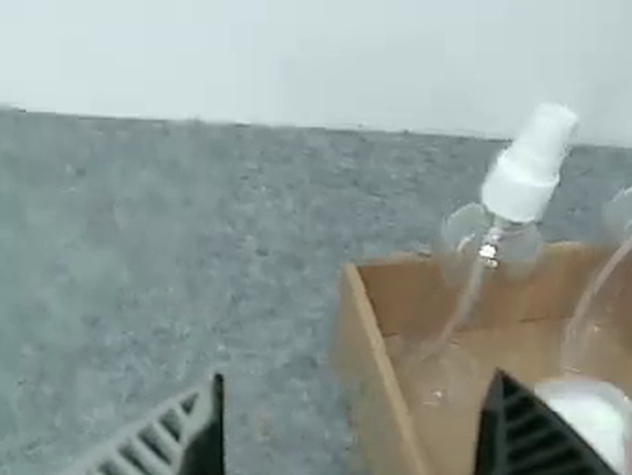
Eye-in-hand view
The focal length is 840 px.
Comparing how far pixel x=479, y=376 and pixel x=358, y=150 are from the camera, the nearer is pixel x=479, y=376.
The range from the camera to pixel x=337, y=180 is 46.9 centimetres.
Pixel x=311, y=451 has a depth from the camera of 35.6 centimetres.
Taking depth into account, pixel x=337, y=180 and pixel x=442, y=386 are 13.7 centimetres apart.
The estimated distance from pixel x=146, y=201 to pixel x=479, y=376 is 19.2 centimetres.
The estimated depth of pixel x=442, y=386 from the camera is 39.0 centimetres.
